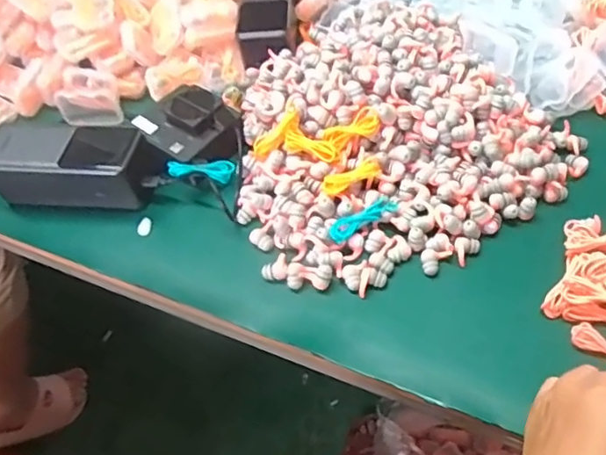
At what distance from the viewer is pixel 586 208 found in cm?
45.7

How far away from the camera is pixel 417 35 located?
0.508 meters

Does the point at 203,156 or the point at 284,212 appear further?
the point at 203,156

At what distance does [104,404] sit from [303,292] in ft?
2.948

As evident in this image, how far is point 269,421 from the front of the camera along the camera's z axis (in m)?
1.136

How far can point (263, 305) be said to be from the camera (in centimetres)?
44.7

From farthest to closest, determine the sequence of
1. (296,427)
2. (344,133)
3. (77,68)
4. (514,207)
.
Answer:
(296,427), (77,68), (344,133), (514,207)

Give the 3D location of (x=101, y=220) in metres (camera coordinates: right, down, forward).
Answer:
(-0.165, -0.004, 0.515)

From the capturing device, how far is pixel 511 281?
0.433m

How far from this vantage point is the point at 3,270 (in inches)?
34.50

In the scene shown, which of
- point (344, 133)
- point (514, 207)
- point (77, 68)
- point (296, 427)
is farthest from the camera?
point (296, 427)

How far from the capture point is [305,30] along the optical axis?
62.8 centimetres

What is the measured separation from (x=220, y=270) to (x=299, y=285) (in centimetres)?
6.9

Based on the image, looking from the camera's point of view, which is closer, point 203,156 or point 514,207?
point 514,207

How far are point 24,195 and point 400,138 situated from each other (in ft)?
1.044

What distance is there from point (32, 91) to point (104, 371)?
0.764 meters

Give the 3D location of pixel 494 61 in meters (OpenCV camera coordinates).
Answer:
(0.171, -0.148, 0.504)

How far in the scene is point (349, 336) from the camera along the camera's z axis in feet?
1.379

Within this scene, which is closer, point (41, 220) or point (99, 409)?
point (41, 220)

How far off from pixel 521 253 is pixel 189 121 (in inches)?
11.65

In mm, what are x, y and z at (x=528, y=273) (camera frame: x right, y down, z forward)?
(178, 36, 436)

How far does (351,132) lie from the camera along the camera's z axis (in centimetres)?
49.1

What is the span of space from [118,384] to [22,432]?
0.591 ft
